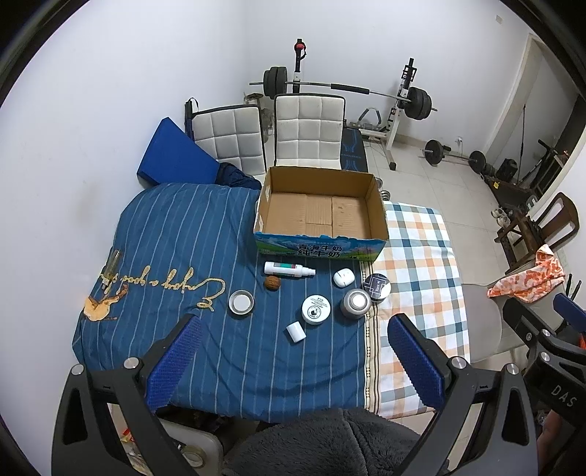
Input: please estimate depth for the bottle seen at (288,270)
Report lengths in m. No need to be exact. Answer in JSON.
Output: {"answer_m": 0.58}
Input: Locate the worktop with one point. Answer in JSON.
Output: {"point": [205, 234]}
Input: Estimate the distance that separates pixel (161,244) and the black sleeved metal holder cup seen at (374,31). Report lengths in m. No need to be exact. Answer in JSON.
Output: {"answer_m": null}
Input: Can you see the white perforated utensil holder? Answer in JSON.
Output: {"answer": false}
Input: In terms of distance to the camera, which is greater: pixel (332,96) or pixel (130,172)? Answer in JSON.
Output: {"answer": "pixel (332,96)"}
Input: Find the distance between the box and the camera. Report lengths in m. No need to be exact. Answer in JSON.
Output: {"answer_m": 0.70}
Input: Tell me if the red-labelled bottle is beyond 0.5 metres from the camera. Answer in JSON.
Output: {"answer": null}
